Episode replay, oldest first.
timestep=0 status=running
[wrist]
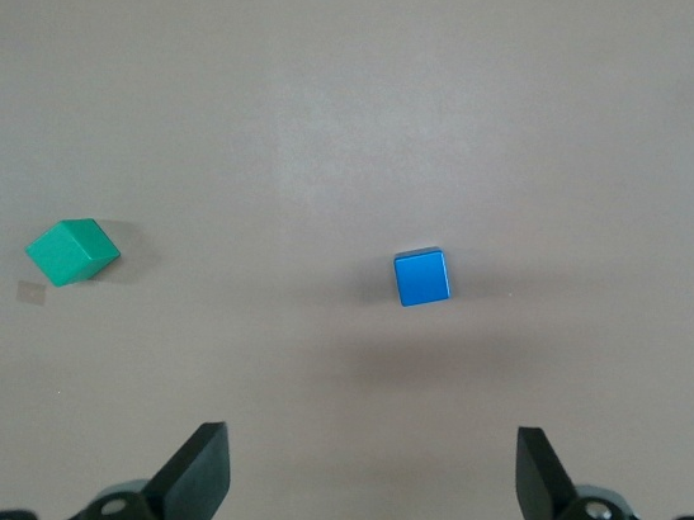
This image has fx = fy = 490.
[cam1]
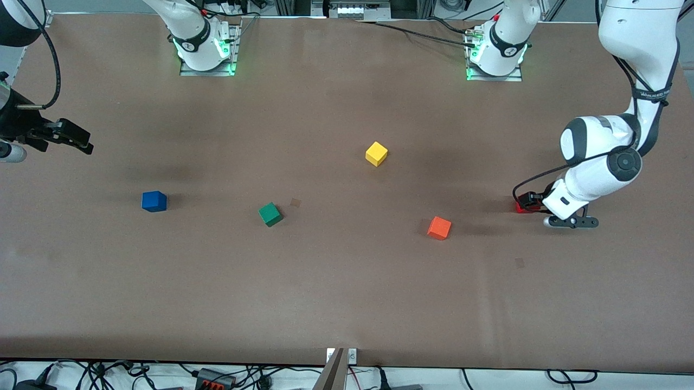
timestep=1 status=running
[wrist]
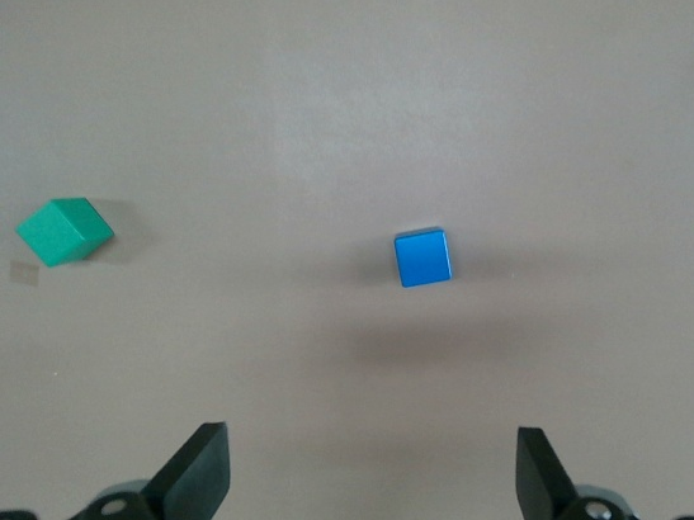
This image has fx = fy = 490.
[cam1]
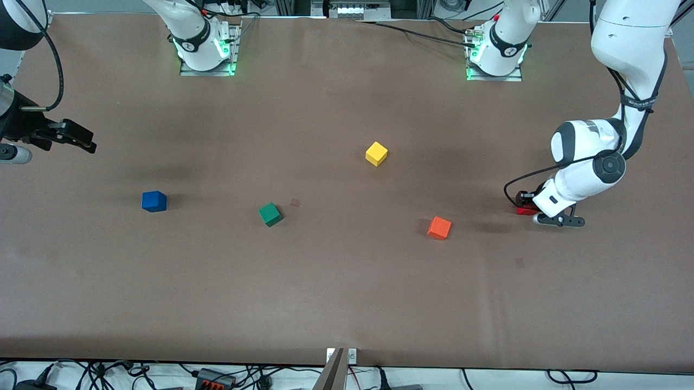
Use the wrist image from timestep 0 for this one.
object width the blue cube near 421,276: 0.052 meters
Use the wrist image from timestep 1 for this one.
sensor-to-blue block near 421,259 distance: 0.478 meters
